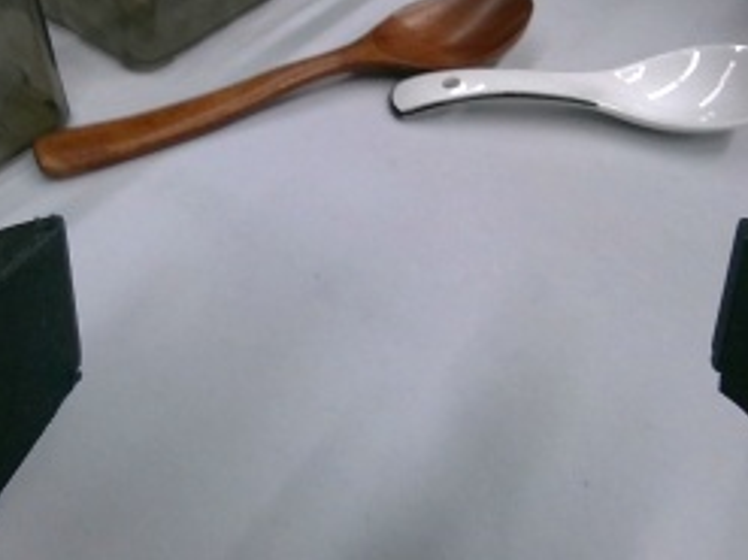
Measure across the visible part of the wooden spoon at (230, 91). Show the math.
True span ~ 17.8 cm
Edges: (35, 144), (532, 10)
Apparent span = sqrt((532 - 35)**2 + (144 - 10)**2) = 515 px
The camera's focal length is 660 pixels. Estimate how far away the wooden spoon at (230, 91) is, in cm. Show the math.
Distance = focal length * true span / apparent span = 660 * 17.8 / 515 = 22.8 cm
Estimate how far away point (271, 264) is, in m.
0.18
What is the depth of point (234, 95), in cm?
21.5
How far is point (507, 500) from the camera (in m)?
0.14
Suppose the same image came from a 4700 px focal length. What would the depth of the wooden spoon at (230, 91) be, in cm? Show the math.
Distance = focal length * true span / apparent span = 4700 * 17.8 / 515 = 162.4 cm
